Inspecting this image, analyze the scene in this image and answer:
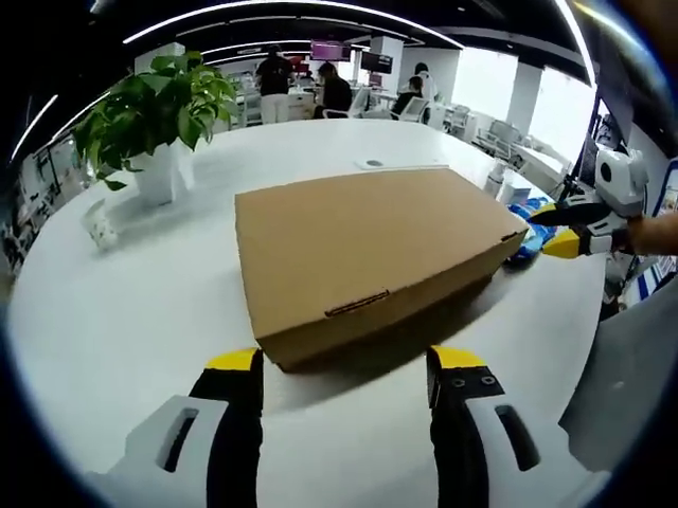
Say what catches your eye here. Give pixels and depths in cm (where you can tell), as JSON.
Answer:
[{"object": "closed shoe box", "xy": [371, 259], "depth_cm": 14.4}, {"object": "round white table", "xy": [106, 318]}, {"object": "white bench", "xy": [127, 328]}]

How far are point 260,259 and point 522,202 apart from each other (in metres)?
0.537

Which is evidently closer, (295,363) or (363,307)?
(363,307)

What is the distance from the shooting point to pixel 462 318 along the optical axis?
8.59 inches

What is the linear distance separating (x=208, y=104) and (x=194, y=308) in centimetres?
38.7

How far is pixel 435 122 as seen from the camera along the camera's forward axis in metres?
3.505

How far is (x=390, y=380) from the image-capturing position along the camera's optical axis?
170 millimetres

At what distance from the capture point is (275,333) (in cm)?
10.9

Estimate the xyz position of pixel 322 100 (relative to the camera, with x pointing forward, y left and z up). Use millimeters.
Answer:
(2240, 286, 1829)

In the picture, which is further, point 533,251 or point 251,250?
point 533,251

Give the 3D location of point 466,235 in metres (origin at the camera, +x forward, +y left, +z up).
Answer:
(0.177, -0.106, 0.014)

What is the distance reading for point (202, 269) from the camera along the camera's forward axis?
0.792ft

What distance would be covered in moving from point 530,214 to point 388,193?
0.370 m

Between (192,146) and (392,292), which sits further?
(192,146)

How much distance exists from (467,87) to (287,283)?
619.3 cm

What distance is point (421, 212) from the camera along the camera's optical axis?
0.621ft

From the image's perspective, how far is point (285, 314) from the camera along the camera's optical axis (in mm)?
116

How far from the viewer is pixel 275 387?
0.518 feet
